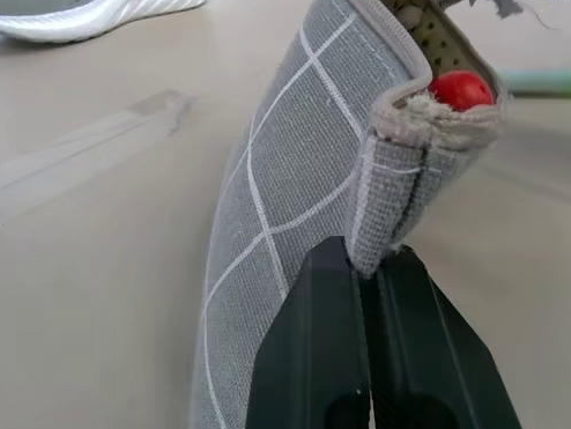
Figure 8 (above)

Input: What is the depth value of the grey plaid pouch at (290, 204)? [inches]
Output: 4.7
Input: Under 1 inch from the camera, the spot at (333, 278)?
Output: nope
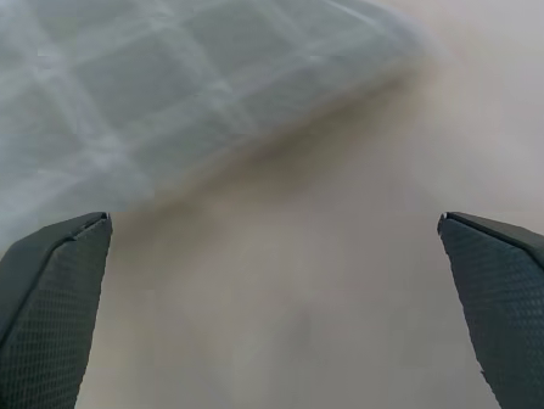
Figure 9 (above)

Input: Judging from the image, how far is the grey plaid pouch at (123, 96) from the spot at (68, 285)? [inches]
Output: 3.2
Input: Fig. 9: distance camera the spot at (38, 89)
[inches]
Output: 5.6
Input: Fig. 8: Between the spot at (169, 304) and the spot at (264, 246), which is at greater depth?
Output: spot at (169, 304)
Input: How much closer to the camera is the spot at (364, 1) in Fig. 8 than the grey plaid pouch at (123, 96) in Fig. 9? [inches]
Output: 1.0
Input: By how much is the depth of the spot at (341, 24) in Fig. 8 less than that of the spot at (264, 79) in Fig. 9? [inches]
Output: 1.1
